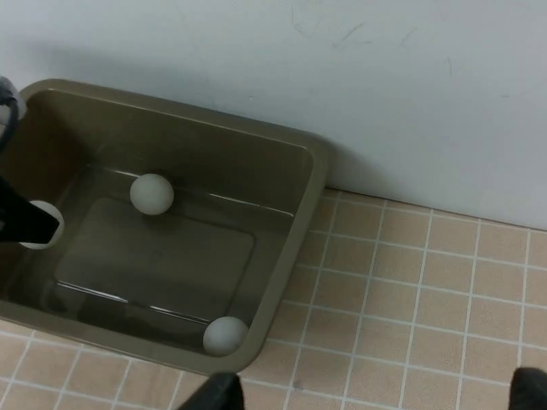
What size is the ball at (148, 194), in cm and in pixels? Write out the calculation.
Real span ≈ 4.0 cm
Edges: (130, 194), (173, 194)
Apparent span = 173 - 130 = 43 px
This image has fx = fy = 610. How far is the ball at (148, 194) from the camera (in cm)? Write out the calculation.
Distance = focal length * real span / apparent span = 610 * 4.0 / 43 = 56.7 cm
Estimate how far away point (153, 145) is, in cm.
60.0
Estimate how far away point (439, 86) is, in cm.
47.6
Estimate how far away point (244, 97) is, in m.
0.55
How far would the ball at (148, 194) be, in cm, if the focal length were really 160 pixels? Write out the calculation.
Distance = focal length * real span / apparent span = 160 * 4.0 / 43 = 14.9 cm
